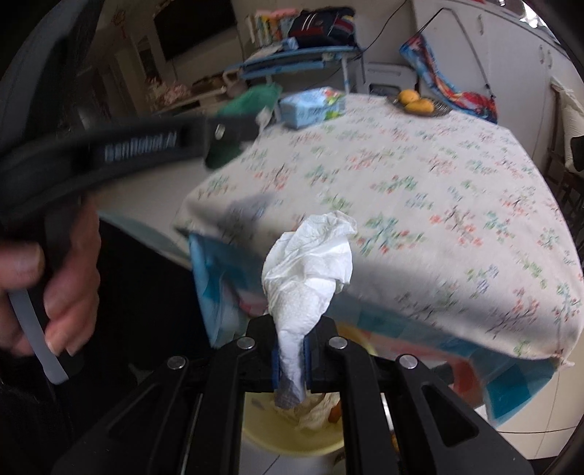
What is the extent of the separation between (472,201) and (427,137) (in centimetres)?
16.6

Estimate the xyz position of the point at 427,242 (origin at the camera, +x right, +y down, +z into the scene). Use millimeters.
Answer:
(104, -2, 150)

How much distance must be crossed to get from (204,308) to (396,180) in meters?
0.31

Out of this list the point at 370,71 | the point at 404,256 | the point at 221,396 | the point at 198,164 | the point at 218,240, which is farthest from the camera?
the point at 198,164

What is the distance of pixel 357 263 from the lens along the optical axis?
0.16 metres

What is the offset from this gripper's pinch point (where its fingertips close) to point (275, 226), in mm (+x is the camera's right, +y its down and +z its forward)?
(-16, -53, 65)

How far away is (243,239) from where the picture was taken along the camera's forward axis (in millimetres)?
223

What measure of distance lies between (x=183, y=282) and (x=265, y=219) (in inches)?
7.92

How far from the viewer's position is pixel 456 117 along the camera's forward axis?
33.2 cm

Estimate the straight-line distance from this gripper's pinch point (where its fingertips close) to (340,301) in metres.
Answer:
0.12

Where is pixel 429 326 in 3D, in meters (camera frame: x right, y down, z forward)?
(0.114, 0.067, 0.154)

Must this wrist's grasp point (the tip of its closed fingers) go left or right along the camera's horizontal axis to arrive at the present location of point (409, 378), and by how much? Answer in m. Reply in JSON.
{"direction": "right", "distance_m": 0.037}

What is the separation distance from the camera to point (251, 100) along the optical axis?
11.7 centimetres

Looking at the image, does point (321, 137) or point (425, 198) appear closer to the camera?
point (425, 198)

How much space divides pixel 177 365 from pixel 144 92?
350.5 cm

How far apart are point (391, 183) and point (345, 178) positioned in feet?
0.16

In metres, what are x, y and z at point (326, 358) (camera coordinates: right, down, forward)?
(0.013, 0.041, 0.074)

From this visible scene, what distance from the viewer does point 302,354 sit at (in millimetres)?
84

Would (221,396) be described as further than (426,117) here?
No

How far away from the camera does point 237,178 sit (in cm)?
26.0

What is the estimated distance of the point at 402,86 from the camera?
89.1 centimetres

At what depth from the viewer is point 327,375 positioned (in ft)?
0.22

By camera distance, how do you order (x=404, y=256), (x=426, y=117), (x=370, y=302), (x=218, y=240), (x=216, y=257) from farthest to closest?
(x=426, y=117), (x=216, y=257), (x=218, y=240), (x=370, y=302), (x=404, y=256)

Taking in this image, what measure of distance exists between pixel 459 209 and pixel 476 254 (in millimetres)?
56

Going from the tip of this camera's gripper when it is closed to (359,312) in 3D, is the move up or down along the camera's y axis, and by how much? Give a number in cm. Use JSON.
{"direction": "down", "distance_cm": 3.7}

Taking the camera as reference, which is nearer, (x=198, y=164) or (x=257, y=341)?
(x=257, y=341)

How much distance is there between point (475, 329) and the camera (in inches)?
5.03
